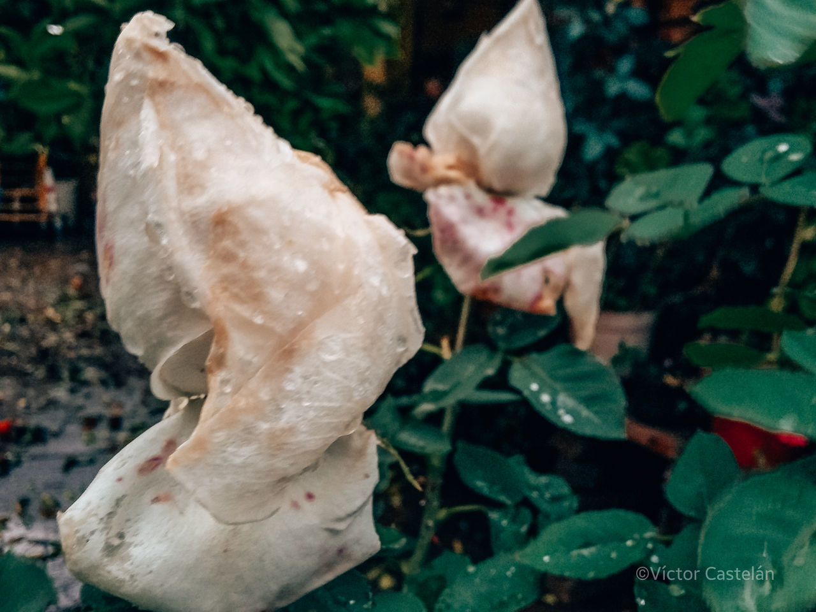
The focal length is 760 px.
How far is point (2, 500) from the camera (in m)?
0.239
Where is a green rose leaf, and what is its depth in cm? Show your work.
Position in the image: (591, 544)
Opposite edges: (517, 557), (656, 531)
Apparent span = √((656 − 517)² + (557 − 531)²) = 141 px
True span ≈ 4.0 cm
Depth = focal length × true span / apparent span = 760 × 4.0 / 141 = 21.6 cm
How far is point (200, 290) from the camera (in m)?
0.165
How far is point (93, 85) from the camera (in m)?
0.297
